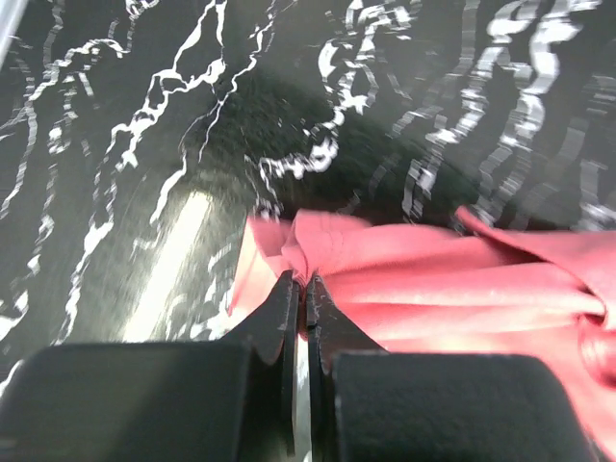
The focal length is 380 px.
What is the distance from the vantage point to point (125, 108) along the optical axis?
0.948 ft

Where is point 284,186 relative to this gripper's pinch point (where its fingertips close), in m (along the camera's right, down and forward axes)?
(-0.019, -0.059, 0.159)

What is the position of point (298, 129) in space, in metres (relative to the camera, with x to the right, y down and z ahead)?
(-0.009, -0.085, 0.303)

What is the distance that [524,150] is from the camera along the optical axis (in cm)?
32.2

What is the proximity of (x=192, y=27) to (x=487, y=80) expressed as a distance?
9.53 inches

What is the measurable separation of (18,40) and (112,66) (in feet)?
0.219

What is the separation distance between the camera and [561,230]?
33.5cm

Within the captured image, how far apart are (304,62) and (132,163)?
158 millimetres

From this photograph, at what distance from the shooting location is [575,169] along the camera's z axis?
329 mm

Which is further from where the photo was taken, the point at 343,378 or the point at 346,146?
the point at 346,146

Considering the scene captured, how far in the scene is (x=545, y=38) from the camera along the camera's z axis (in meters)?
0.310

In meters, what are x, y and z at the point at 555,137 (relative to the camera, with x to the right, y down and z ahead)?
(0.214, -0.085, 0.323)

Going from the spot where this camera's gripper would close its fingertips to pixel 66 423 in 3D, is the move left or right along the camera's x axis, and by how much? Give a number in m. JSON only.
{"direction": "left", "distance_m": 0.018}

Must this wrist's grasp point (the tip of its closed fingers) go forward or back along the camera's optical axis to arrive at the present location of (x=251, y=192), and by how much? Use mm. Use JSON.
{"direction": "forward", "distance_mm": 157}

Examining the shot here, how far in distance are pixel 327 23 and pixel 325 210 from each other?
0.483 feet

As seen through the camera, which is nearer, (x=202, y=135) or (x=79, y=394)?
(x=79, y=394)

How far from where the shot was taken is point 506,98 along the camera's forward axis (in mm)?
315

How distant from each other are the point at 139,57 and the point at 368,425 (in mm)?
326

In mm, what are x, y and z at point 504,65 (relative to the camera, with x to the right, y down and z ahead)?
(163, -141, 311)

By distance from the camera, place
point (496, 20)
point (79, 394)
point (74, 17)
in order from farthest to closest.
point (496, 20)
point (74, 17)
point (79, 394)

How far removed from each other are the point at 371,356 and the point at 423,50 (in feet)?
1.068

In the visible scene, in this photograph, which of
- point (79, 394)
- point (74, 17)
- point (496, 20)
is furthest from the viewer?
point (496, 20)

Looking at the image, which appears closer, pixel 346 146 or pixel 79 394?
pixel 79 394

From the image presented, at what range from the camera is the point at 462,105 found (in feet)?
1.023

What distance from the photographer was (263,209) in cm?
31.0

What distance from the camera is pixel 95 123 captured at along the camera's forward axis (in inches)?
11.34

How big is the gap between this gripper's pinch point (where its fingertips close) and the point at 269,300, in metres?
0.041
